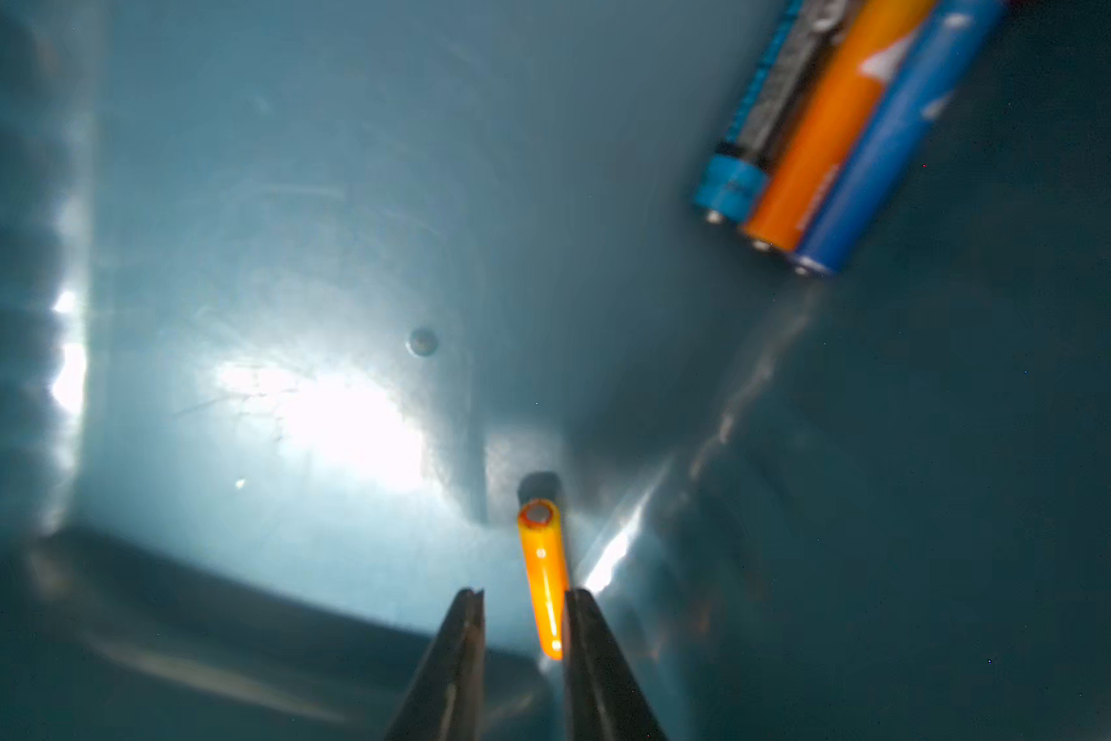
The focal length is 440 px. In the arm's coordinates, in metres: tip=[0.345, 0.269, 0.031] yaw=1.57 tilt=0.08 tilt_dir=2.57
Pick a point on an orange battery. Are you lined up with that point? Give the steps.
Orange battery: pixel (541, 564)
Spot straight below the gripper: (510, 542)
Gap right in the image ≈ 0.008 m
Gap up in the image ≈ -0.001 m
Image right, in the arm's axes = (cos(yaw), sin(yaw)) = (cos(1.57), sin(1.57)) = (0.001, 1.000)
Image up, in the arm's axes = (-sin(yaw), cos(yaw)) = (-1.000, 0.001)
Move = gap right · image right + gap up · image up = 0.008 · (0.001, 1.000) + (-0.001) · (-1.000, 0.001) = (0.001, 0.008) m
Goal = tip + move = (0.345, 0.269) + (0.001, 0.008) = (0.346, 0.277) m
Distance to move = √(0.001² + 0.008²) = 0.008 m
Lined up (within 0.02 m)? 0.008 < 0.02, so yes
